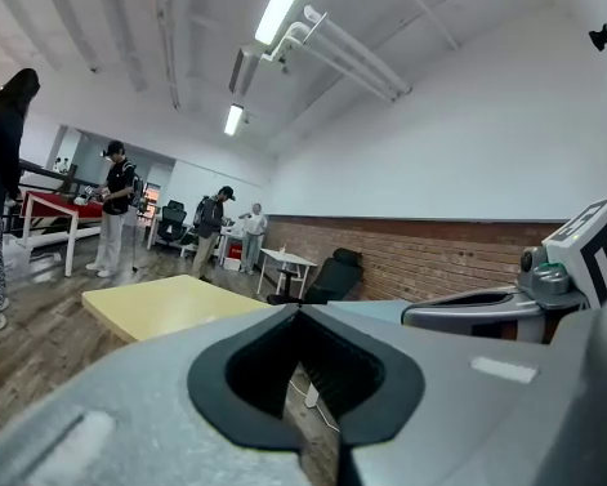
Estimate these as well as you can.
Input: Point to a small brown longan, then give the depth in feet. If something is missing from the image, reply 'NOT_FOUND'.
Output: NOT_FOUND
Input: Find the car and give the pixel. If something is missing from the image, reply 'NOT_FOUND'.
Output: NOT_FOUND
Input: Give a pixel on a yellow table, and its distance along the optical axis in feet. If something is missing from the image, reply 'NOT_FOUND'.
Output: 156,304, 1.9 feet
